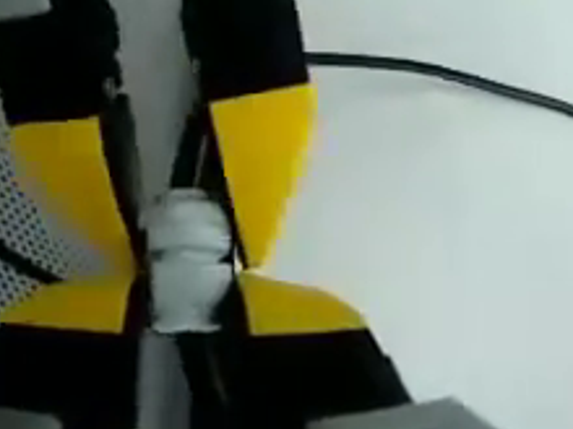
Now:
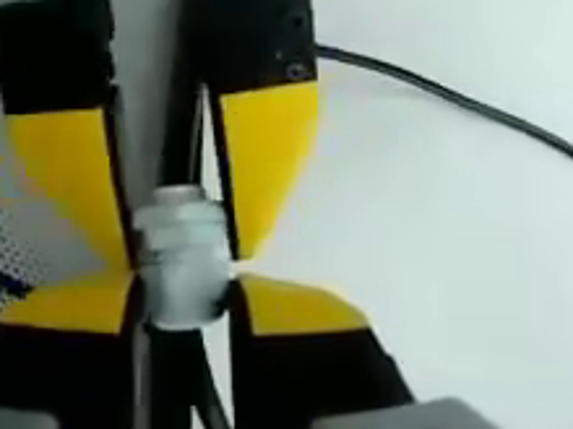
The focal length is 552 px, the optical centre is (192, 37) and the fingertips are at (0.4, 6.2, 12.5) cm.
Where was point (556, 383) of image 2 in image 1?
out of view
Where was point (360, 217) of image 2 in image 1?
[386, 209]
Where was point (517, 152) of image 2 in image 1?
[549, 133]
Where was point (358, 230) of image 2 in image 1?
[382, 223]
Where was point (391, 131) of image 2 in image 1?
[416, 122]
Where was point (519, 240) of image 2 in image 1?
[554, 222]
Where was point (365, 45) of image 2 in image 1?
[382, 42]
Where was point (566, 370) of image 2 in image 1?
out of view
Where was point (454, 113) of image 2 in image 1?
[482, 99]
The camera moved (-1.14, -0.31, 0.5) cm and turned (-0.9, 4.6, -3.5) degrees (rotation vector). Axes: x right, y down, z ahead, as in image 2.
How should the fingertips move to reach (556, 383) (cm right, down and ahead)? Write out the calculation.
In image 1: out of view, so can't triangulate
Estimated depth ≈ 18.6 cm
Right of the camera ≈ 17.9 cm
Down from the camera ≈ 17.1 cm
Offset = (right, down, depth) - fingertips = (17.9, 17.1, 18.6) - (0.4, 6.2, 12.5) = (17.5, 10.9, 6.1) cm
Between the fingers? no
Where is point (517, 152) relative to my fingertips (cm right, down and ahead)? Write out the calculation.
In image 1: (549, 133)
Lens distortion: too large to triangulate
Estimated depth ≈ 26.4 cm
Right of the camera ≈ 18.0 cm
Down from the camera ≈ 6.4 cm
Offset = (right, down, depth) - fingertips = (18.0, 6.4, 26.4) - (0.4, 6.2, 12.5) = (17.6, 0.2, 13.9) cm
Between the fingers? no
